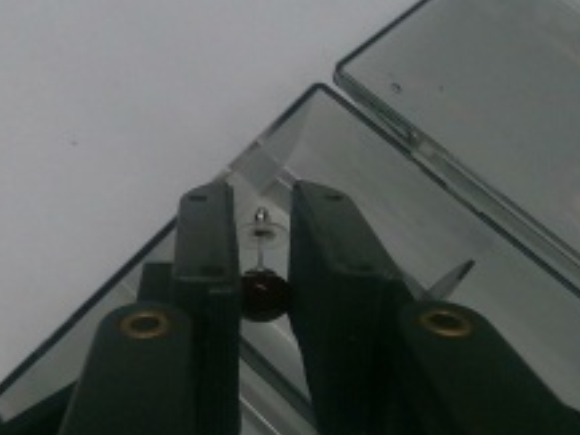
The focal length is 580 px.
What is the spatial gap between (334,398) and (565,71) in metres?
0.18

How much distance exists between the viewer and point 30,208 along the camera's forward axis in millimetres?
171

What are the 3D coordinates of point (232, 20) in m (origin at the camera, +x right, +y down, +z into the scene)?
(-0.021, -0.070, 0.204)

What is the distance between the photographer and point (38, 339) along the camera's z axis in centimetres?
15.9

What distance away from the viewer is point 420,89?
0.675 ft

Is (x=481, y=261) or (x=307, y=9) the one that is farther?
(x=307, y=9)

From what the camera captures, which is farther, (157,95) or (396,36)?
(396,36)

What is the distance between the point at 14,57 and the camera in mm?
186

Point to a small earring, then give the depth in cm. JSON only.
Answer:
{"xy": [264, 291], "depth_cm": 9.4}

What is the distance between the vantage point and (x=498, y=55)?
21.5 cm

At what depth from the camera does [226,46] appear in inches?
7.88

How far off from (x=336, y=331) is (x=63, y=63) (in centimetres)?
15.4

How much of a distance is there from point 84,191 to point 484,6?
0.16 meters

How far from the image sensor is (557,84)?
215 millimetres

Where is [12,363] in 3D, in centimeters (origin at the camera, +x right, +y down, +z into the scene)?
(-7.9, 4.2, 15.6)

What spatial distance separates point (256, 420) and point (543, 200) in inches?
4.47

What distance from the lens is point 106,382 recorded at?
59 mm

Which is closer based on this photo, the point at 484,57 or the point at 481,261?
the point at 481,261
